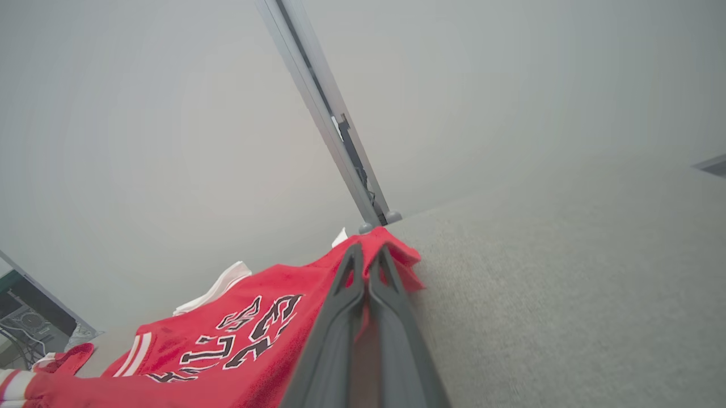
Please report how much more distance separates the camera from the spot at (x=67, y=324) than from the spot at (x=126, y=83).
Roughly 29.1 inches farther from the camera.

Please tell me the depth of the spot at (x=271, y=165) as seen from the camera.
Around 25.2 inches.

Which object has the greater depth, the spot at (x=122, y=215) or the spot at (x=185, y=118)?
The farther one is the spot at (x=122, y=215).

Camera distance of the spot at (x=425, y=174)?
I'd say 25.7 inches.

Estimate depth: the spot at (x=60, y=149).
Depth: 24.1 inches.

